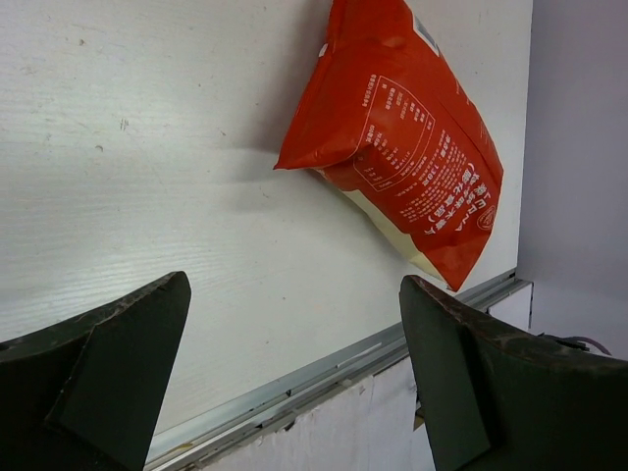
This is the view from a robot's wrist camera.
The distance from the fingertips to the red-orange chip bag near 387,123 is 15 centimetres.
